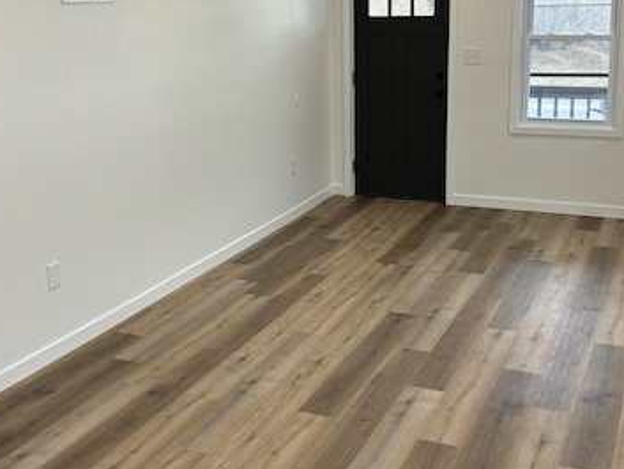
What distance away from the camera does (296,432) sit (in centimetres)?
326

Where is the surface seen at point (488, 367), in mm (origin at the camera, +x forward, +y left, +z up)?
(3758, -823, -611)

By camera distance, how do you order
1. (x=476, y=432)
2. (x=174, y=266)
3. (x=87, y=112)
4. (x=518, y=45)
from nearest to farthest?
(x=476, y=432)
(x=87, y=112)
(x=174, y=266)
(x=518, y=45)

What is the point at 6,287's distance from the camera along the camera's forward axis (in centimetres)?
359

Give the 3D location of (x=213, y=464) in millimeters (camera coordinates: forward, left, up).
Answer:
(3066, 371, -856)

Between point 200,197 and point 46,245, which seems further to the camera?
point 200,197

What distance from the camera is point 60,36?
12.1ft

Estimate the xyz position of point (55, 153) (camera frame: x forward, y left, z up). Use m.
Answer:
(3.75, 1.22, 0.39)

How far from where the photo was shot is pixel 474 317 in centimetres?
432

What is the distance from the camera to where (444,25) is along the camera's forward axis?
617 cm

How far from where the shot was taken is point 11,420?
3.40 m

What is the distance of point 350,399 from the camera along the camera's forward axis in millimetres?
3513

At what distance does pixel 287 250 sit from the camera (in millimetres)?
5500

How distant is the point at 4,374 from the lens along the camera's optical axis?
3638mm

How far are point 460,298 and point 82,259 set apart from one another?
82.7 inches

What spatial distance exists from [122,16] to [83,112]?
1.89 ft

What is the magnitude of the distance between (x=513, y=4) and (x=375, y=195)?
1965mm

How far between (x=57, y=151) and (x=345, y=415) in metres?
1.81

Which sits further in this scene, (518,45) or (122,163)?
(518,45)

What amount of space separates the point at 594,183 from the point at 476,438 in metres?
3.43

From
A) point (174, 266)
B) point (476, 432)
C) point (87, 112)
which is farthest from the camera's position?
point (174, 266)

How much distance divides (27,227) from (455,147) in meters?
3.74

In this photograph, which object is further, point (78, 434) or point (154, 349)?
point (154, 349)
